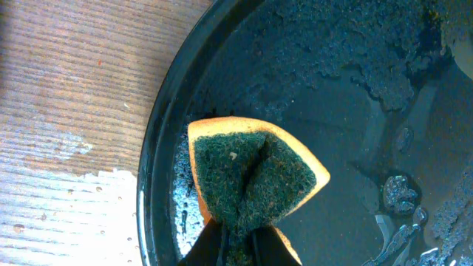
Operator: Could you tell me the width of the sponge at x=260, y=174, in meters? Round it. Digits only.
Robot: 0.04
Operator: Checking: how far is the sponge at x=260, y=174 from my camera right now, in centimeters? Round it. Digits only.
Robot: 9
